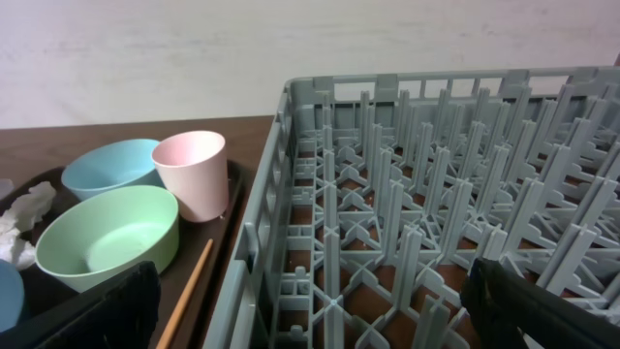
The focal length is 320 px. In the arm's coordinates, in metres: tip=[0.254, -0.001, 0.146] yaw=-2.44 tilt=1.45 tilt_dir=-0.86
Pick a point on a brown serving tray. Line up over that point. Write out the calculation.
Brown serving tray: at (48, 292)
Going straight down, the gripper lands: below the picture
Offset right in the picture ≈ -0.250 m
Offset up in the picture ≈ 0.122 m
Picture right, in the arm's axes = (cos(yaw), sin(yaw)) = (cos(-2.44), sin(-2.44)) = (-0.764, -0.645)
Picture up, in the arm's axes = (-sin(yaw), cos(yaw)) = (0.645, -0.764)
Move = offset right * picture right + offset up * picture up = -0.250 * (-0.764, -0.645) + 0.122 * (0.645, -0.764) = (0.270, 0.068) m
Target = tip + move = (0.254, -0.001) + (0.270, 0.068) = (0.524, 0.067) m
Length of the move = sqrt(0.270^2 + 0.068^2) = 0.278 m
Lined up to begin with (within 0.02 m)? 0.278 >= 0.02, so no
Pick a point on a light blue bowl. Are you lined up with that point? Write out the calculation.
Light blue bowl: at (117, 166)
Going straight down, the gripper lands: below the picture
Offset right in the picture ≈ -0.271 m
Offset up in the picture ≈ 0.305 m
Picture right, in the arm's axes = (cos(yaw), sin(yaw)) = (cos(-2.44), sin(-2.44)) = (-0.764, -0.645)
Picture up, in the arm's axes = (-sin(yaw), cos(yaw)) = (0.645, -0.764)
Move = offset right * picture right + offset up * picture up = -0.271 * (-0.764, -0.645) + 0.305 * (0.645, -0.764) = (0.404, -0.058) m
Target = tip + move = (0.254, -0.001) + (0.404, -0.058) = (0.658, -0.059) m
Length of the move = sqrt(0.404^2 + (-0.058)^2) = 0.408 m
Lined up (within 0.02 m)? 0.408 >= 0.02, so no
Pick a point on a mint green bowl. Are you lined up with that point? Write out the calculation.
Mint green bowl: at (117, 232)
Going straight down, the gripper lands: below the picture
Offset right in the picture ≈ -0.216 m
Offset up in the picture ≈ 0.189 m
Picture right, in the arm's axes = (cos(yaw), sin(yaw)) = (cos(-2.44), sin(-2.44)) = (-0.764, -0.645)
Picture up, in the arm's axes = (-sin(yaw), cos(yaw)) = (0.645, -0.764)
Move = offset right * picture right + offset up * picture up = -0.216 * (-0.764, -0.645) + 0.189 * (0.645, -0.764) = (0.287, -0.005) m
Target = tip + move = (0.254, -0.001) + (0.287, -0.005) = (0.541, -0.006) m
Length of the move = sqrt(0.287^2 + (-0.005)^2) = 0.287 m
Lined up (within 0.02 m)? 0.287 >= 0.02, so no
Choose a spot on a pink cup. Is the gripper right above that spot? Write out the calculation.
Pink cup: at (190, 153)
Going straight down, the gripper lands: below the picture
Offset right in the picture ≈ -0.143 m
Offset up in the picture ≈ 0.256 m
Picture right, in the arm's axes = (cos(yaw), sin(yaw)) = (cos(-2.44), sin(-2.44)) = (-0.764, -0.645)
Picture up, in the arm's axes = (-sin(yaw), cos(yaw)) = (0.645, -0.764)
Move = offset right * picture right + offset up * picture up = -0.143 * (-0.764, -0.645) + 0.256 * (0.645, -0.764) = (0.274, -0.103) m
Target = tip + move = (0.254, -0.001) + (0.274, -0.103) = (0.528, -0.104) m
Length of the move = sqrt(0.274^2 + (-0.103)^2) = 0.293 m
Lined up (within 0.02 m)? 0.293 >= 0.02, so no
